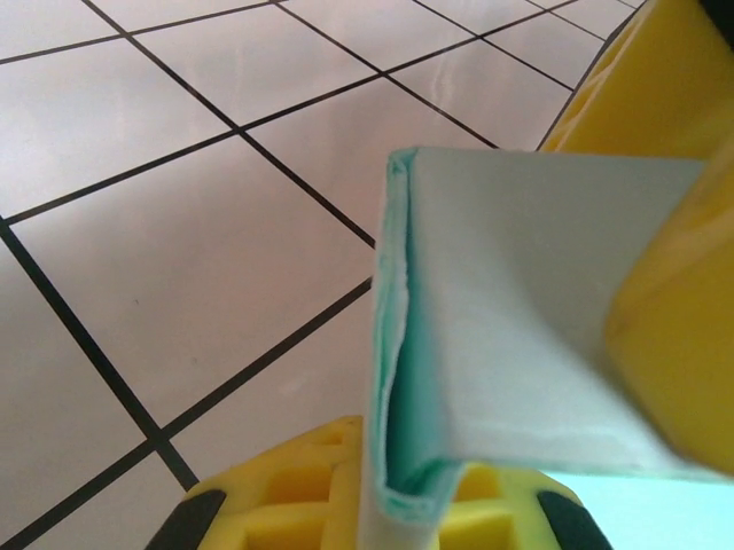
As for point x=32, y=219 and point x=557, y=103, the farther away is point x=557, y=103.
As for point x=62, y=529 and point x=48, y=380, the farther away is point x=48, y=380.
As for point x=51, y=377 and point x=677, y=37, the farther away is point x=51, y=377.
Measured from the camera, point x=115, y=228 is 6 inches away.
